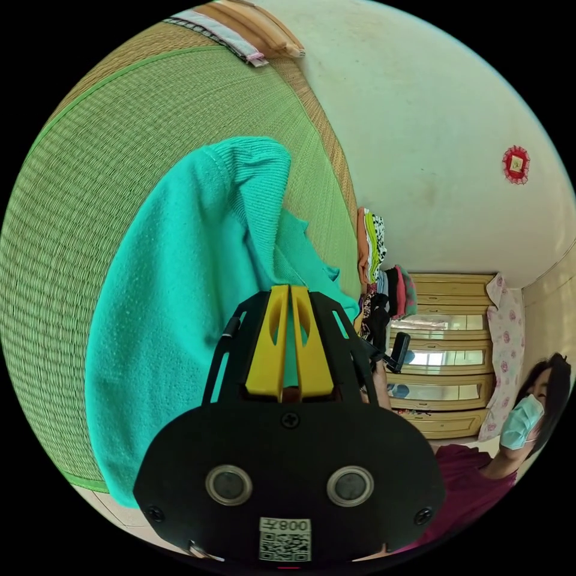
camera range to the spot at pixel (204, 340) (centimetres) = 11.7
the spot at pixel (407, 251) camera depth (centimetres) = 140.1
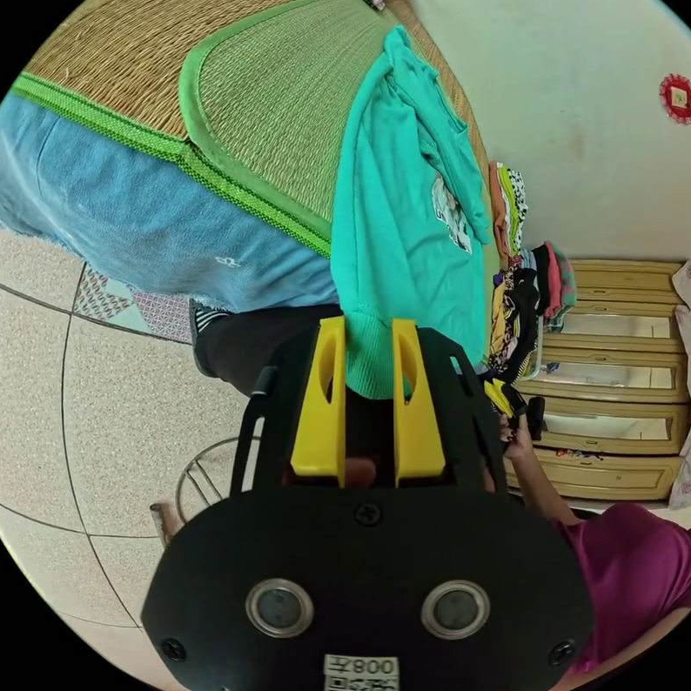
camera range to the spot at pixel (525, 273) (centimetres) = 99.7
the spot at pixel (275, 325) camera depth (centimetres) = 34.6
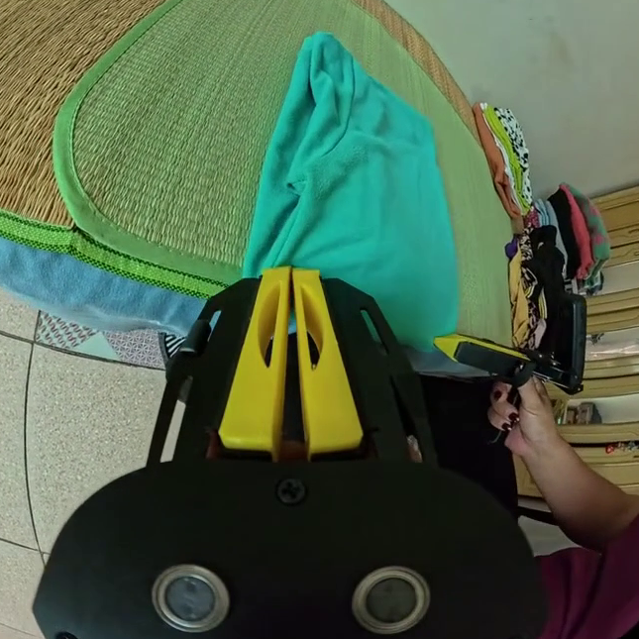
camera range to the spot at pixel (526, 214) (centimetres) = 100.5
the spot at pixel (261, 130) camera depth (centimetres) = 23.5
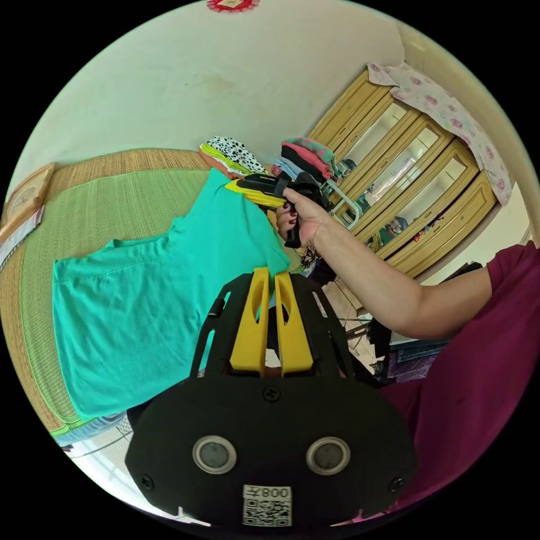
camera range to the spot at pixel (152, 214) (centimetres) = 44.5
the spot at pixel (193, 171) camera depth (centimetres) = 70.5
